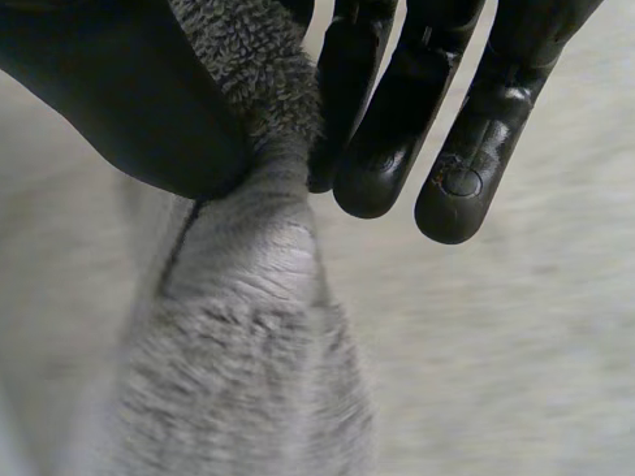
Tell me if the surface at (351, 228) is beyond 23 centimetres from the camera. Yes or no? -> yes
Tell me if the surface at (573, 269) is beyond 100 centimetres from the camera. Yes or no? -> no
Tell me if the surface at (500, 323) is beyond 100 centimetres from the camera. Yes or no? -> no
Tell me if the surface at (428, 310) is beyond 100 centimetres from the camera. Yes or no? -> no
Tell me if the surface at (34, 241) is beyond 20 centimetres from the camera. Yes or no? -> yes
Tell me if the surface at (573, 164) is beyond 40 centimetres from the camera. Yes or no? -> yes
